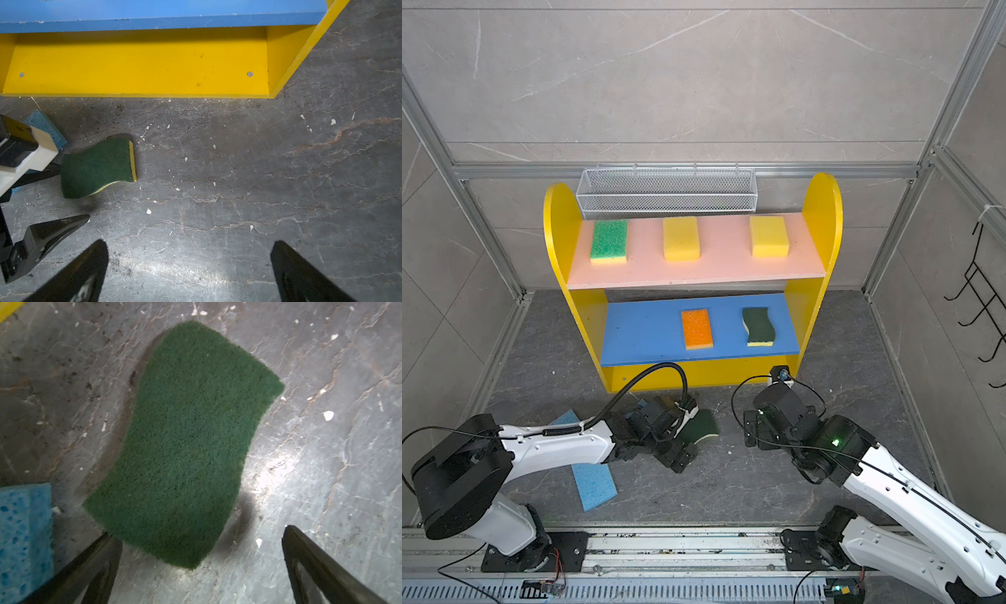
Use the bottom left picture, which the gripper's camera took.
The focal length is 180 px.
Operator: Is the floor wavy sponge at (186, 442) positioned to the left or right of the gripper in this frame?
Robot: Left.
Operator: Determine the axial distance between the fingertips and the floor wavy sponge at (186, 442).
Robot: 3.5 cm.
